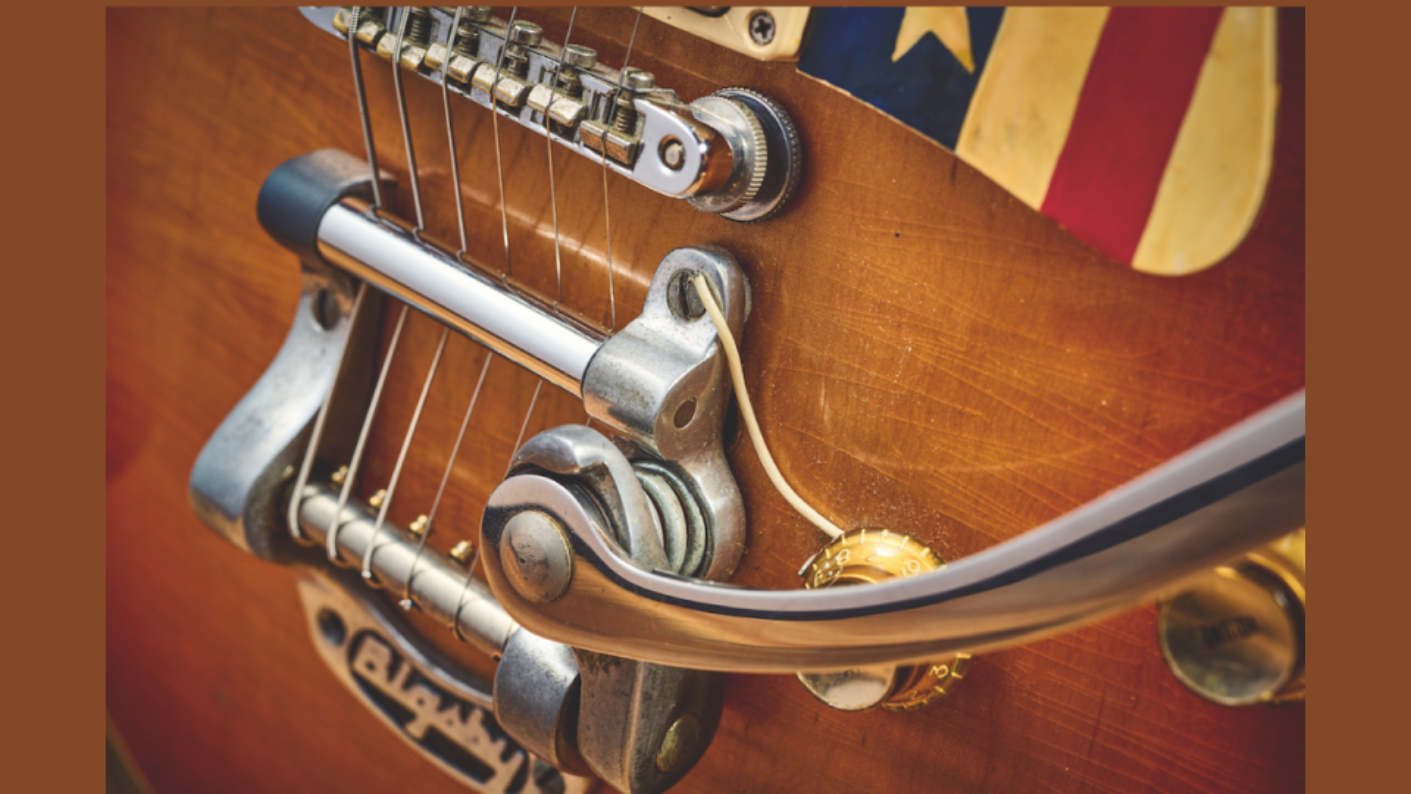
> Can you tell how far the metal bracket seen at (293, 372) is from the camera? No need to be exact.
28 cm.
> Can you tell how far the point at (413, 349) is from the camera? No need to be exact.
27 cm.
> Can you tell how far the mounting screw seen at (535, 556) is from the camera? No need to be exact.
22 cm.
